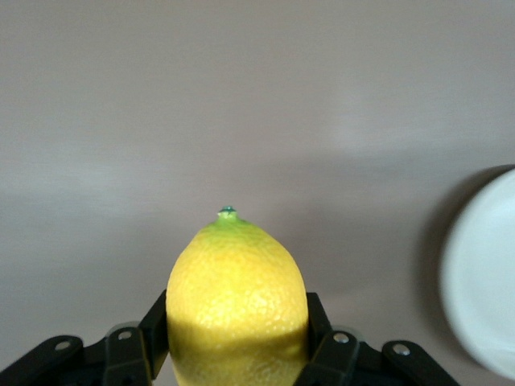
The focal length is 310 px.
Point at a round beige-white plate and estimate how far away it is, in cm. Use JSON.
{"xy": [478, 257], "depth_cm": 28.0}
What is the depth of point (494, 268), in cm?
28.1
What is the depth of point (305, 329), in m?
0.124
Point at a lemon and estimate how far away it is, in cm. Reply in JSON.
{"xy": [236, 305], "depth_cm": 10.9}
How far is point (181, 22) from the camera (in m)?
0.257
